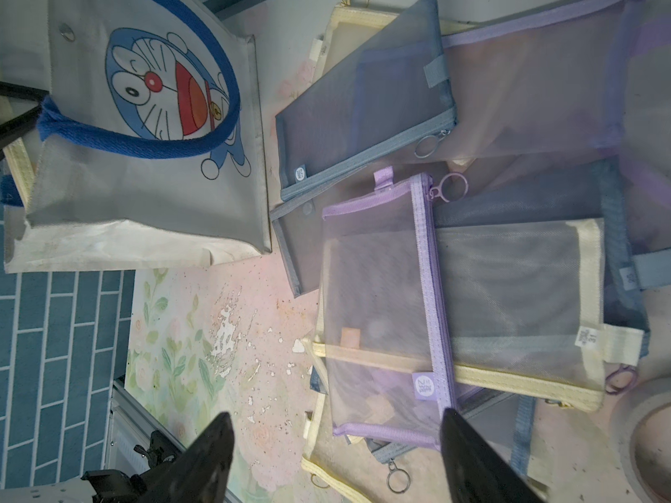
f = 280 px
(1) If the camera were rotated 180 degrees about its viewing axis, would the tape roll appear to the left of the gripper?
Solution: yes
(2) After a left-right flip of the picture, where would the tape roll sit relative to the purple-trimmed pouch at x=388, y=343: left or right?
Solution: left
